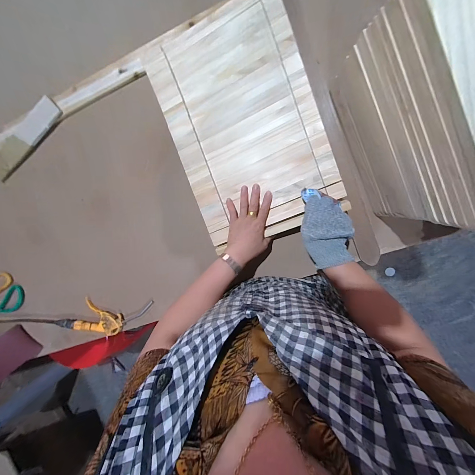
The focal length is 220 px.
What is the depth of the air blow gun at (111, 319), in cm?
59.3
